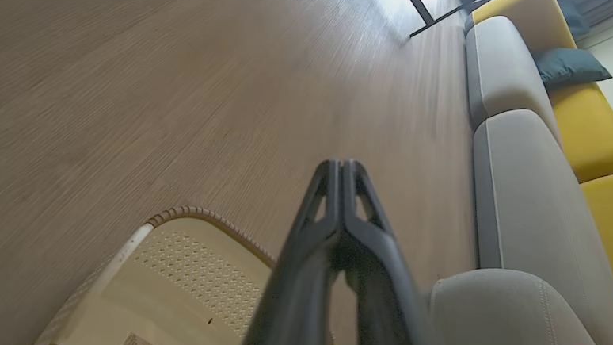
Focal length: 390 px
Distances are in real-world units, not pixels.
Question: how far apart pixel (354, 18) and pixel (160, 189)
Use a full sentence.
Answer: The distance from pixel (354, 18) to pixel (160, 189) is 95.6 cm.

Question: Which one is more in the foreground, pixel (527, 301) or the dark pillow at (569, 67)? Use a full sentence.
Answer: Comparing pixel (527, 301) with the dark pillow at (569, 67), the nearer to the camera is pixel (527, 301).

Question: Roughly how far is pixel (527, 301) from the dark pillow at (569, 67) in the actual scene? Use a full sentence.
Answer: Going straight from pixel (527, 301) to the dark pillow at (569, 67) covers 223.2 cm.

Question: Along the viewing direction, how far away is pixel (445, 225)? Use a full sentence.
Answer: Measured from the camera, pixel (445, 225) is 124.9 cm away.

Question: From where this photo was taken, how far away is pixel (183, 65)? Use a full sentence.
Answer: The depth of pixel (183, 65) is 68.1 cm.

Question: In this picture, how far from the camera is pixel (552, 223)? Use a full sentence.
Answer: From where the picture was taken, pixel (552, 223) is about 116.8 cm away.

Question: How far is pixel (552, 223) located from pixel (325, 51)? Use a full sentence.
Answer: The Euclidean distance from pixel (552, 223) to pixel (325, 51) measures 89.1 cm.

Question: From the camera, how far is pixel (160, 189)? Use a full sentence.
Answer: Pixel (160, 189) sits 58.4 cm from the camera.

